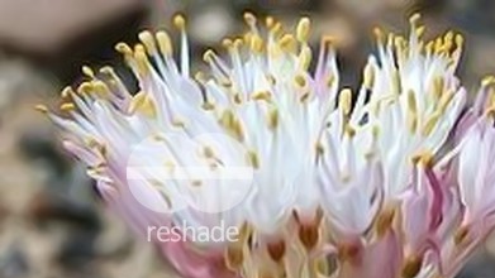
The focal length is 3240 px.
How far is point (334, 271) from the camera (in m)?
0.25
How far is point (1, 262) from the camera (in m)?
0.39
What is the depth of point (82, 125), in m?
0.25
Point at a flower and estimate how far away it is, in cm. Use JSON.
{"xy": [304, 185], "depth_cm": 24.3}
